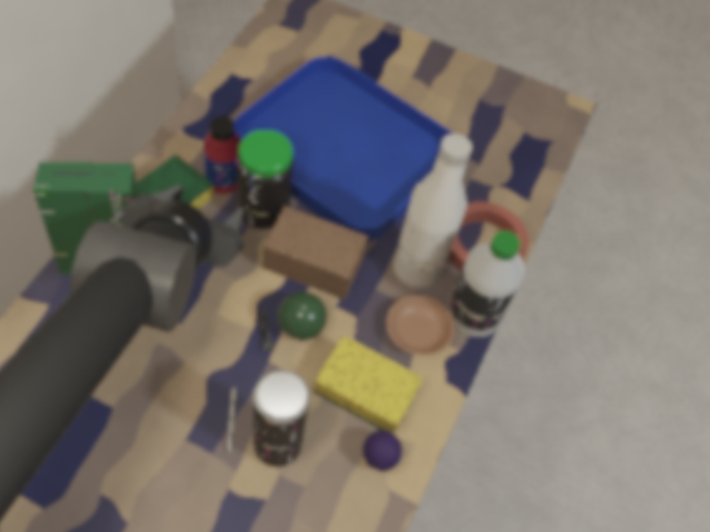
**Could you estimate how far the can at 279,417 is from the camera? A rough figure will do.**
81 centimetres

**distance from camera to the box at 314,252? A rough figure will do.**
101 centimetres

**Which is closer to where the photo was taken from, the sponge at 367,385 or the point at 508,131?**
the sponge at 367,385

